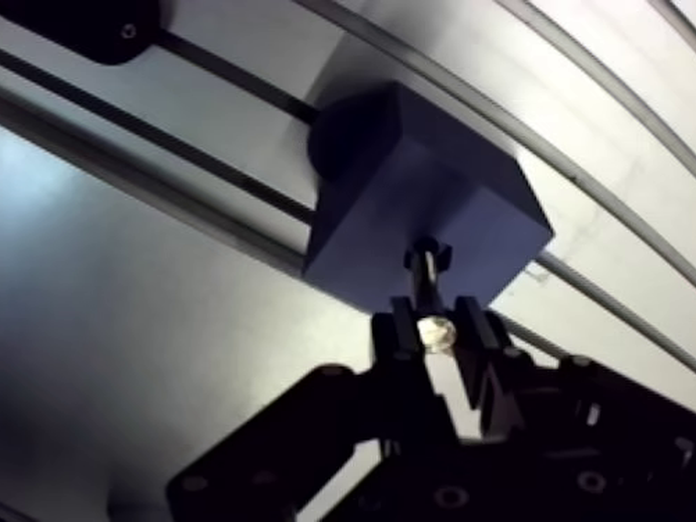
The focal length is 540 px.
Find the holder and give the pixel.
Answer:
(88, 20)

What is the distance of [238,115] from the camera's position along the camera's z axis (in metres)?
0.250

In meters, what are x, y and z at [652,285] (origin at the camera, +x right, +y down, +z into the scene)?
(0.191, 0.015, 0.296)

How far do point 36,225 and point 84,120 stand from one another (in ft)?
0.245

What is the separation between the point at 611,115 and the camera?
0.238 meters

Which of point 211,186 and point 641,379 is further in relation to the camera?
point 641,379

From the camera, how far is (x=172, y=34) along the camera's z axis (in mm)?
232

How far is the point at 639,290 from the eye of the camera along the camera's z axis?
0.299m

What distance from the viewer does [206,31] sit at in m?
0.226

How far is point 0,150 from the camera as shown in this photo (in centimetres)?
24.9

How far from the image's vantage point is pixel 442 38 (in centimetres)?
22.3

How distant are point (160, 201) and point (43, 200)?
0.074 metres

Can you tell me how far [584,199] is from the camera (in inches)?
10.47

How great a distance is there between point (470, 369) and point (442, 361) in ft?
0.588

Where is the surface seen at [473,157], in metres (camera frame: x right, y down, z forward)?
(0.051, -0.042, 0.210)

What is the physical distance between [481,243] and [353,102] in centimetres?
9.1

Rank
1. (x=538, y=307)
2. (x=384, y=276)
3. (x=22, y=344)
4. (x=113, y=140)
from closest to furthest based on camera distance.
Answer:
(x=384, y=276)
(x=113, y=140)
(x=538, y=307)
(x=22, y=344)

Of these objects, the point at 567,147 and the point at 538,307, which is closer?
the point at 567,147

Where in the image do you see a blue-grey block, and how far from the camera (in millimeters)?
(427, 196), 193 millimeters
